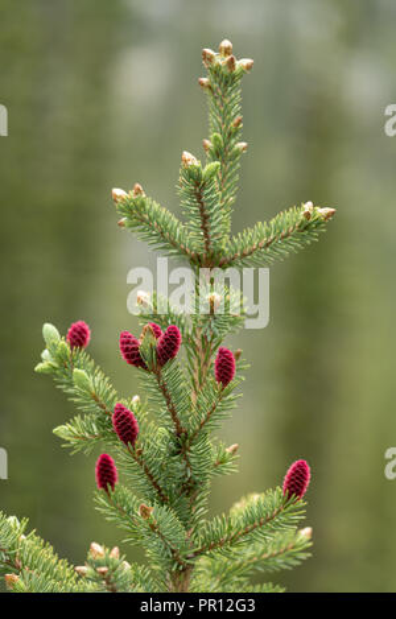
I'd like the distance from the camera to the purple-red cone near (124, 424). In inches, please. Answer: 19.0
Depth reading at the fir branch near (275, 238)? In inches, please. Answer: 20.6
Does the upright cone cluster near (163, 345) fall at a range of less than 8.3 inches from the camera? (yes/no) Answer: No.
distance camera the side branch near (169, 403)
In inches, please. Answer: 19.7
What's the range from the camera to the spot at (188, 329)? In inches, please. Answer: 20.9
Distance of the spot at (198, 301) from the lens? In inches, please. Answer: 20.1
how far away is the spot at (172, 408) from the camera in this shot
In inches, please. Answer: 19.7
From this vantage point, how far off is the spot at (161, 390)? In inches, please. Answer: 19.5
